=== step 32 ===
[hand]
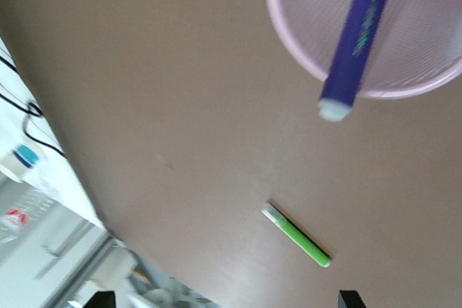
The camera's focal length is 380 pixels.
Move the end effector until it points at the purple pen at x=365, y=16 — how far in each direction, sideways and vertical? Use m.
You'd go 0.056 m to the right and 0.119 m up.
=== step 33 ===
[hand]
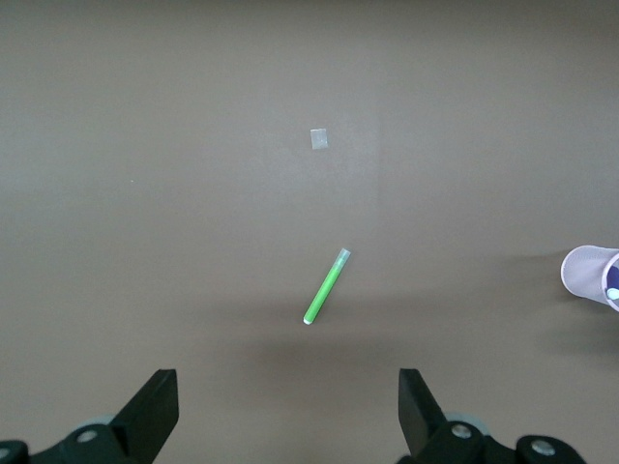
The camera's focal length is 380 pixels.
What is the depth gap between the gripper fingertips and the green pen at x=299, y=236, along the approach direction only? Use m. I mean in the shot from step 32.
Approximately 0.349 m.
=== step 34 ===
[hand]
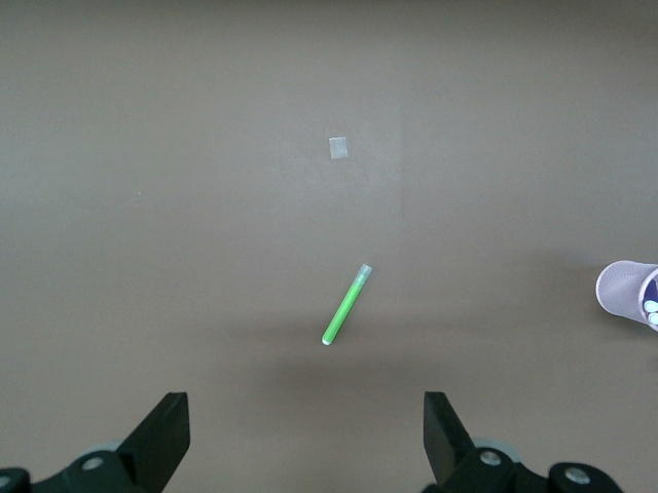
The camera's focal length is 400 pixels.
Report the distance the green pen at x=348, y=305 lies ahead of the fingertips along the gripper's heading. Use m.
Approximately 0.412 m.
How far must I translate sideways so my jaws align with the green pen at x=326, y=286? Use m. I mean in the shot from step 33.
I'd say 0.031 m to the right.
